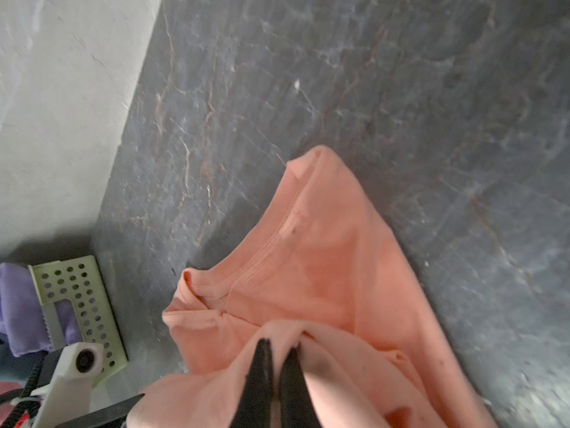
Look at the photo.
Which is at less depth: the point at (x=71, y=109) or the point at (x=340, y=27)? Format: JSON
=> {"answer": "point at (x=340, y=27)"}
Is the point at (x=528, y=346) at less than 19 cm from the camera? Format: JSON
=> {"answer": true}
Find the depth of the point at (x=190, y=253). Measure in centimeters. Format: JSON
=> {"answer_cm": 23.9}
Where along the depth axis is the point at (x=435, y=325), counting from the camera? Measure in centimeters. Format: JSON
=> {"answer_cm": 11.8}
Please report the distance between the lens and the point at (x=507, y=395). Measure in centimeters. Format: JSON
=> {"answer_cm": 10.8}
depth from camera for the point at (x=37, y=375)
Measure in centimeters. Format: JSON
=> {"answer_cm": 22.9}
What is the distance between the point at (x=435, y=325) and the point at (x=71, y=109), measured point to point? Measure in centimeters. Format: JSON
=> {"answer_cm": 38.6}
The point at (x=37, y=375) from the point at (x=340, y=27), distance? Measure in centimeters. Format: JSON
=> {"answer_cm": 38.1}
